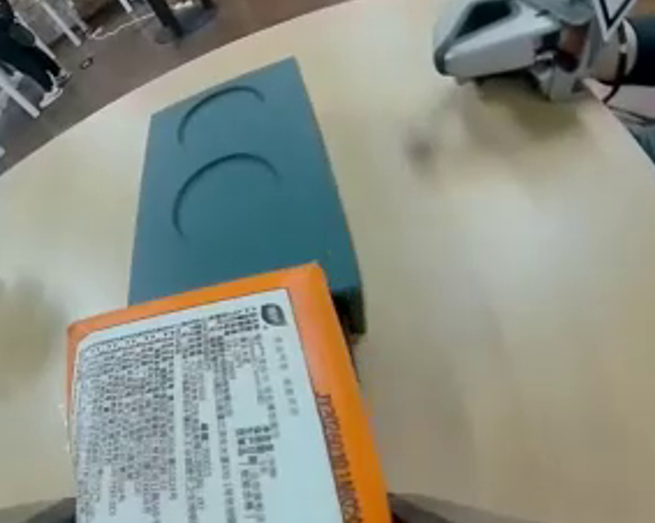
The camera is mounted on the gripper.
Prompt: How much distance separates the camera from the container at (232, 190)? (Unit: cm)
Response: 23.0

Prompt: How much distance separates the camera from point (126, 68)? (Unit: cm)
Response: 217.9

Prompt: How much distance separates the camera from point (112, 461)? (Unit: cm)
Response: 5.7

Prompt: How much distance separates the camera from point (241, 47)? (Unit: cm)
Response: 46.8

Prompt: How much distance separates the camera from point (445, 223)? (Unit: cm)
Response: 27.2

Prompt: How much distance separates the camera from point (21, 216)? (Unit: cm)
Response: 40.1

